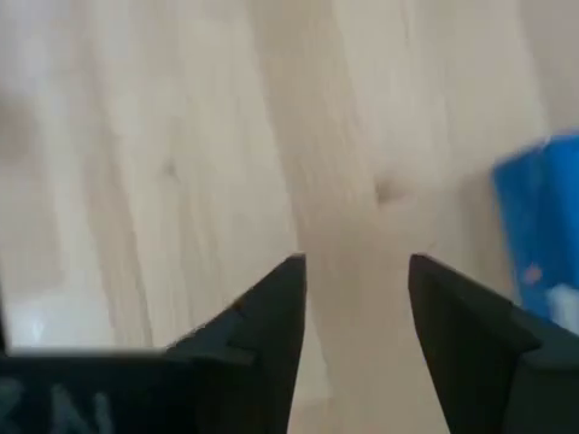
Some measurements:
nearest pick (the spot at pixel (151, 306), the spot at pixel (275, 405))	The spot at pixel (275, 405).
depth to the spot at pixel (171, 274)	22.5 centimetres.
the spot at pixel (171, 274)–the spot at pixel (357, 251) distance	10.5 centimetres.
